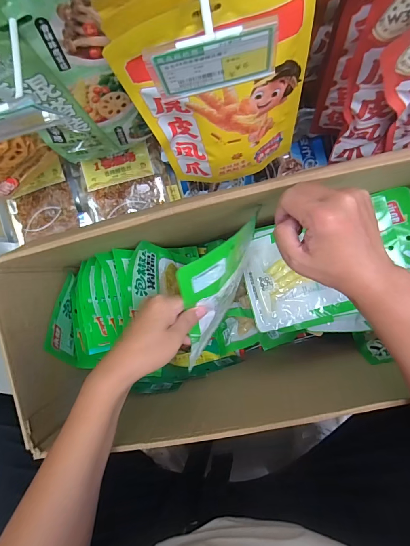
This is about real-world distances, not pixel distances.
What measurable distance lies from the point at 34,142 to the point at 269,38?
364mm

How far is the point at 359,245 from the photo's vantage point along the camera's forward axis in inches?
11.15

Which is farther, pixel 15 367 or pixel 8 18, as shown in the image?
pixel 15 367

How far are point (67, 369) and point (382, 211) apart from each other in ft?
1.692

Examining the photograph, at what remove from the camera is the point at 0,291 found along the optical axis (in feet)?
1.290

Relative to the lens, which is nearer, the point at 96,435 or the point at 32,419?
the point at 96,435

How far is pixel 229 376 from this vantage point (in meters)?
0.566

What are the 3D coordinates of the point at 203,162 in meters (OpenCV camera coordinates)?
(-0.002, -0.141, 0.415)

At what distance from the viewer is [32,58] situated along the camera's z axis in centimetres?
30.0

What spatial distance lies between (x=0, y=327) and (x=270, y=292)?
381 millimetres

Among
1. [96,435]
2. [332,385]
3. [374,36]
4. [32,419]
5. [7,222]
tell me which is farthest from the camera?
[7,222]

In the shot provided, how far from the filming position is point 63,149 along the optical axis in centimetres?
45.3

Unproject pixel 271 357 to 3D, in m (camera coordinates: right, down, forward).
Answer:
(0.123, 0.155, 0.596)

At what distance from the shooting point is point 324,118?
1.364ft

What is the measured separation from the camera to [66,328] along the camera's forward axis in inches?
19.81

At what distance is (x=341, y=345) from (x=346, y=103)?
15.58 inches

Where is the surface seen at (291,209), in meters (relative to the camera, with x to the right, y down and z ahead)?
(0.078, -0.057, 0.293)

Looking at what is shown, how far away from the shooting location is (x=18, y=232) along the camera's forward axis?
660 mm

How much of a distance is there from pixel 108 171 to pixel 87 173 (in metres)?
0.039

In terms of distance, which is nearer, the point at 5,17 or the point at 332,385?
the point at 5,17

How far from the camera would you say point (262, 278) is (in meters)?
0.540

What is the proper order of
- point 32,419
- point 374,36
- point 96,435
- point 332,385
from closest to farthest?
point 374,36
point 96,435
point 32,419
point 332,385

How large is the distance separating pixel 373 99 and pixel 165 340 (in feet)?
1.036
